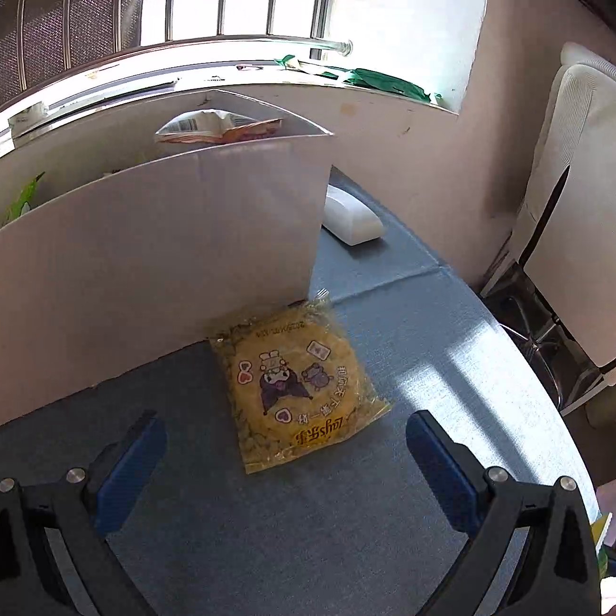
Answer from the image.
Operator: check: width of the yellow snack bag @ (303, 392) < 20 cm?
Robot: Yes
